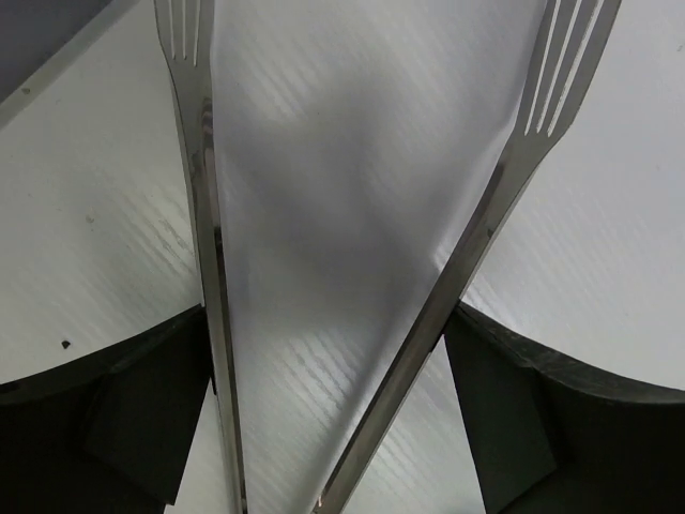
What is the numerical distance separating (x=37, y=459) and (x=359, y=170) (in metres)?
0.110

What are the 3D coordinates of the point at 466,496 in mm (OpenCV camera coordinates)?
(52, 101, 181)

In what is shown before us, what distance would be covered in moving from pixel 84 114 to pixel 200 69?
0.039 m

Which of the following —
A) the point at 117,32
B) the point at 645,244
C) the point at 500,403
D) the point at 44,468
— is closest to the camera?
the point at 44,468

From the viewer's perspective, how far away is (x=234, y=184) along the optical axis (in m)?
0.138

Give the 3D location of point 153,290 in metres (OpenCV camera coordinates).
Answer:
(-0.067, 0.010, 0.146)

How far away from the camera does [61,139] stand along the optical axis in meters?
0.131

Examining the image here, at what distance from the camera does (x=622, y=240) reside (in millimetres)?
152

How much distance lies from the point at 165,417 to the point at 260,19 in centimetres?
11.7

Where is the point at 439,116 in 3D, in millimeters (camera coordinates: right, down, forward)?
(31, -48, 136)

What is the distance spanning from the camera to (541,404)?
0.076 meters

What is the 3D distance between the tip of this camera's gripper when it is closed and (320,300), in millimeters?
4

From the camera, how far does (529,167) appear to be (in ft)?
0.469

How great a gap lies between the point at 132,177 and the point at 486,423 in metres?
0.129

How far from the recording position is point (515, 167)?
14.3cm

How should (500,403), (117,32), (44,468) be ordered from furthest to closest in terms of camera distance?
(117,32) → (500,403) → (44,468)

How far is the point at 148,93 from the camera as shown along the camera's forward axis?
0.129 m

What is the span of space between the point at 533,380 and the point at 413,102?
0.093m

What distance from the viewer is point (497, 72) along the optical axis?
0.134m

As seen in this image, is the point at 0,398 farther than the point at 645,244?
No

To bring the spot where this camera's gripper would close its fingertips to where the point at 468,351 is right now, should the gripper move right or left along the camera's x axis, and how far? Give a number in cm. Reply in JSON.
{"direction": "right", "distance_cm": 4.2}

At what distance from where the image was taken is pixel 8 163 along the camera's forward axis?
0.132 meters

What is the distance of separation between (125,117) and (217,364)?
0.090 m

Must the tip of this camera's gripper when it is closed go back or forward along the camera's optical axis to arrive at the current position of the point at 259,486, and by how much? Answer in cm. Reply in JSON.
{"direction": "forward", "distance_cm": 2.2}

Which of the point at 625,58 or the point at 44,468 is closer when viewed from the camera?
the point at 44,468

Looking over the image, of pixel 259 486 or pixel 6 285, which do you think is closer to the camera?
pixel 6 285

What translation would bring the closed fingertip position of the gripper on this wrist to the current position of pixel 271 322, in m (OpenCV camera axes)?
(-0.021, 0.005, 0.002)
